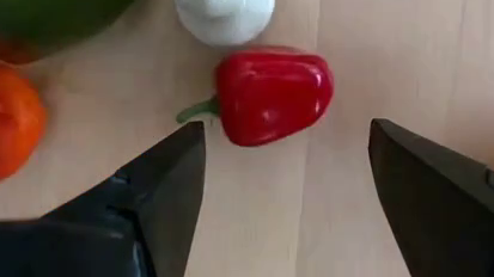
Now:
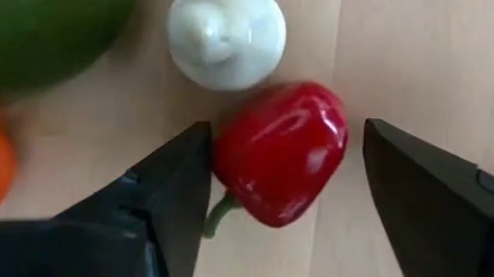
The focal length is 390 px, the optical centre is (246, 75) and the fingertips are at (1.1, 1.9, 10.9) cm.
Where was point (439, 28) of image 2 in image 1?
out of view
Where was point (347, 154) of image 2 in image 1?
[331, 106]
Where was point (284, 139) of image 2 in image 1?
[275, 89]
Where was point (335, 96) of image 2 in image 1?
[320, 57]
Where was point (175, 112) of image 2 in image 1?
[179, 73]
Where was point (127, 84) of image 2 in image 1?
[139, 47]
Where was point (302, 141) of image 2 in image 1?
[291, 93]
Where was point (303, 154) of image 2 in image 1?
[291, 103]
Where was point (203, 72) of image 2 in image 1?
[205, 28]
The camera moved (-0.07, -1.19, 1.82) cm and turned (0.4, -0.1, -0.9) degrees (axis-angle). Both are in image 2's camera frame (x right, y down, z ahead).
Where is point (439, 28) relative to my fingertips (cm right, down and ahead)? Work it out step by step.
Same point in image 1: out of view, so can't triangulate
Depth: about 10.8 cm
Right of the camera = (x - centre x) * depth / focal length = (439 - 246) * 10.8 / 390 = 5.3 cm
Down from the camera = (y - centre y) * depth / focal length = (28 - 75) * 10.8 / 390 = -1.3 cm
From the fingertips = (right, down, depth) - fingertips = (5.3, -1.3, 10.8) - (1.1, 1.9, 10.9) = (4.2, -3.2, -0.1) cm
Is that point where the fingertips would close? no
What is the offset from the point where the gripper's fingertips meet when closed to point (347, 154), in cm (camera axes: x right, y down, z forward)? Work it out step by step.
Same point in image 1: (331, 106)
Lens distortion: small
Without the rotation = (331, 106) rotated by (-0.4, 0.1, 0.9) degrees = (331, 110)
Shift in y = 110 - 154 = -44 px
Pixels from centre = 110 - 75 = 35 px
Depth = (focal length * move down - pixels from centre * move ahead) / shift = (390 * (-1.19) - 35 * 1.82) / (-44) = (-464.1 - 63.7) / (-44) = -527.8 / (-44) = 12.0 cm
Right of the camera = (x - centre x) * depth / focal length = (347 - 246) * 12.0 / 390 = 3.1 cm
Down from the camera = (y - centre y) * depth / focal length = (154 - 75) * 12.0 / 390 = 2.4 cm
From the fingertips = (right, down, depth) - fingertips = (3.1, 2.4, 12.0) - (1.1, 1.9, 10.9) = (2.0, 0.5, 1.1) cm
Is that point where the fingertips would close? maybe
